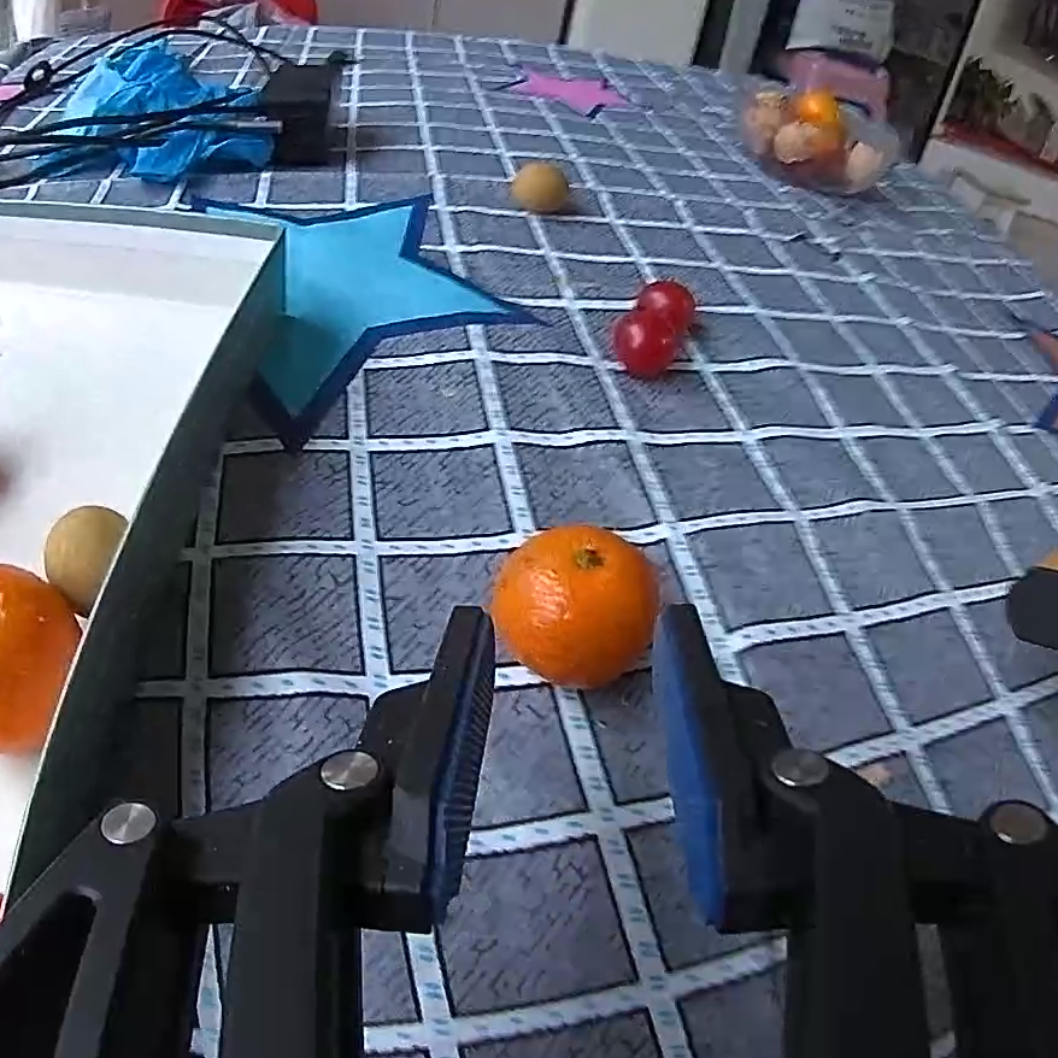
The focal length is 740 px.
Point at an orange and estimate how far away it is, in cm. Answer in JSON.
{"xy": [577, 597], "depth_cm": 15.0}
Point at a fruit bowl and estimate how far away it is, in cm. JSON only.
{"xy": [812, 140], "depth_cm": 43.5}
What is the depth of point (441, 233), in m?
0.308
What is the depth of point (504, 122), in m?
0.431
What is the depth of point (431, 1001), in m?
0.106
